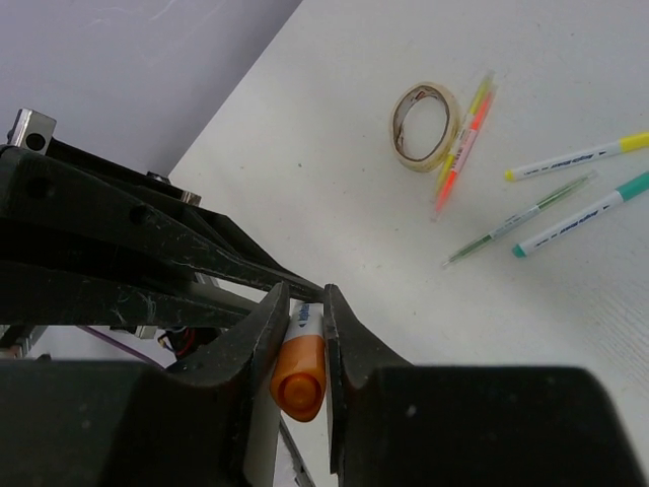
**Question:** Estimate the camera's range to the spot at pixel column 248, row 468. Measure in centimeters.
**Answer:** 7.3 centimetres

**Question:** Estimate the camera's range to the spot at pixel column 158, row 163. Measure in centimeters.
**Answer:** 76.5 centimetres

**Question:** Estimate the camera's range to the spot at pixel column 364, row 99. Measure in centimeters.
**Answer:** 51.7 centimetres

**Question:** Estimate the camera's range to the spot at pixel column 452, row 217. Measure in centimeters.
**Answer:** 40.8 centimetres

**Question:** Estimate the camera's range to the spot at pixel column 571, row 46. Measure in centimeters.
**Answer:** 38.3 centimetres

